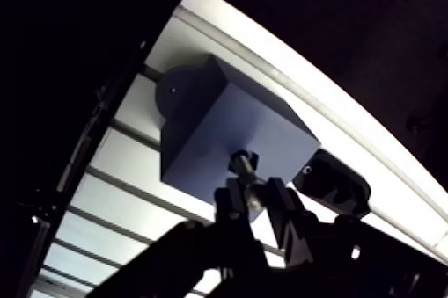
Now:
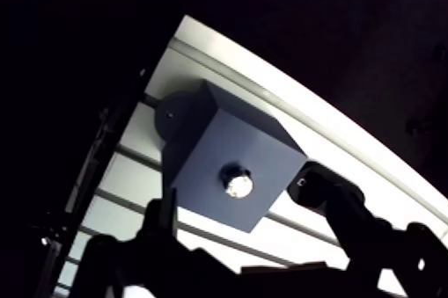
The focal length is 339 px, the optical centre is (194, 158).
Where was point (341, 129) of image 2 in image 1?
[351, 117]
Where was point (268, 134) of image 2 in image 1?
[280, 114]
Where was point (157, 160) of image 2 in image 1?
[156, 139]
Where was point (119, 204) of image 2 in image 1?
[111, 184]
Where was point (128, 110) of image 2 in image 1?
[126, 82]
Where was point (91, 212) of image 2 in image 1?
[80, 191]
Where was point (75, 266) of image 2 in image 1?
[61, 247]
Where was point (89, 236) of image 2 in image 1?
[78, 216]
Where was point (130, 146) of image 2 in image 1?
[127, 122]
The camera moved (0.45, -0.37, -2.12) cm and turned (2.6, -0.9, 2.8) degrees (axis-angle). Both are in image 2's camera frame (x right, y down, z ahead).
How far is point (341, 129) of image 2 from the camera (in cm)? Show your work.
Same point in image 1: (351, 117)
Lens distortion: too large to triangulate
Estimated depth ≈ 29.5 cm
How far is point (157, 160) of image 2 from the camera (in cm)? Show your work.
Same point in image 1: (156, 139)
Lens distortion: small
Corrected for the turn = (156, 139) rotated by (-2.6, 0.9, -2.8) degrees = (161, 156)
Parallax in x = 161 − 157 = 4 px, too small to triangulate
Estimated depth ≈ 29.4 cm
